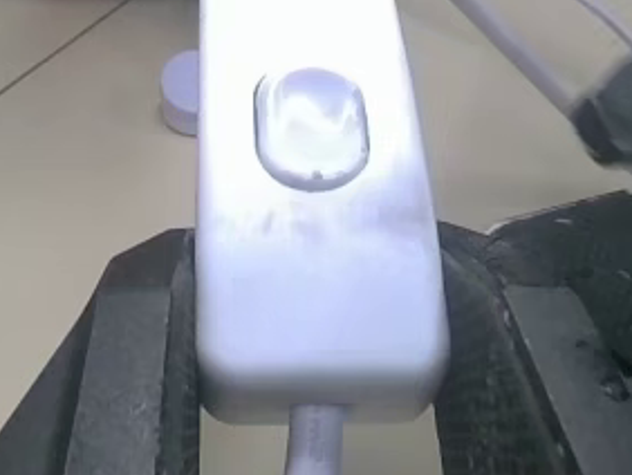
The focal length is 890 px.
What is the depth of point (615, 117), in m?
0.072
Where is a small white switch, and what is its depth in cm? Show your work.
Position in the image: (312, 131)
Opposite edges: (256, 129), (366, 129)
Size in pixels = 366 - 256 = 110 px
Physical size ≈ 1.1 cm
Depth = focal length * physical size / size in pixels = 890 * 1.1 / 110 = 8.9 cm
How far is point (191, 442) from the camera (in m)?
0.076
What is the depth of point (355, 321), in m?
0.077
